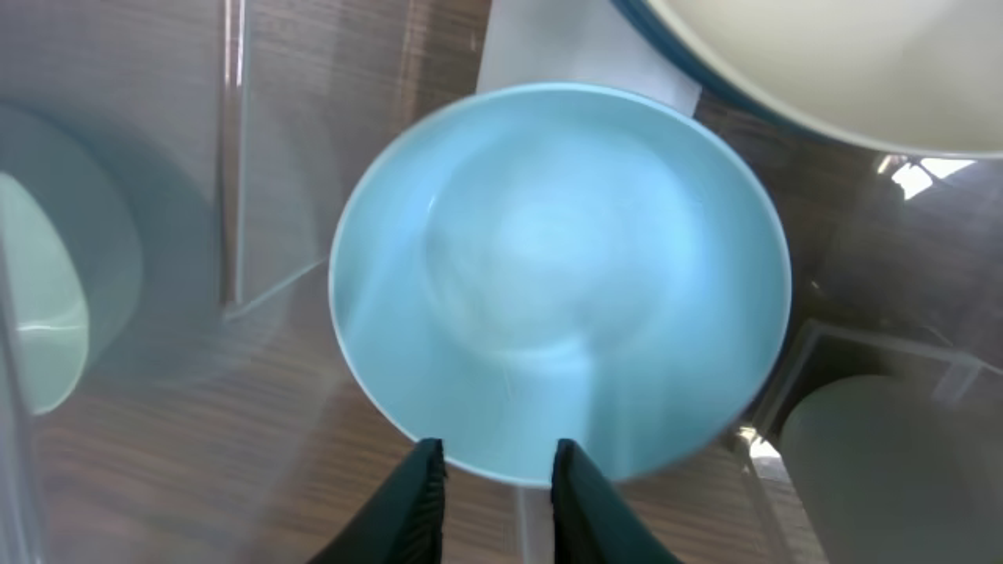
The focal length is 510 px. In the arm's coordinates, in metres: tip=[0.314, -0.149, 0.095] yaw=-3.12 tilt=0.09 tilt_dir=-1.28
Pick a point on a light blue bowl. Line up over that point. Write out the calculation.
Light blue bowl: pixel (561, 263)
Spot straight below the gripper: (507, 279)
Gap right in the picture ≈ 0.020 m
Gap up in the picture ≈ 0.006 m
Picture right, in the arm's axes = (cos(yaw), sin(yaw)) = (cos(-3.12), sin(-3.12)) = (-1.000, -0.022)
Picture up, in the arm's axes = (-sin(yaw), cos(yaw)) = (0.022, -1.000)
Move = gap right * picture right + gap up * picture up = 0.020 * (-1.000, -0.022) + 0.006 * (0.022, -1.000) = (-0.020, -0.006) m
Target = tip + move = (0.314, -0.149) + (-0.020, -0.006) = (0.294, -0.155) m
Distance to move = sqrt((-0.020)^2 + (-0.006)^2) = 0.021 m
Lined up already (within 0.02 m)? 0.021 >= 0.02, so no
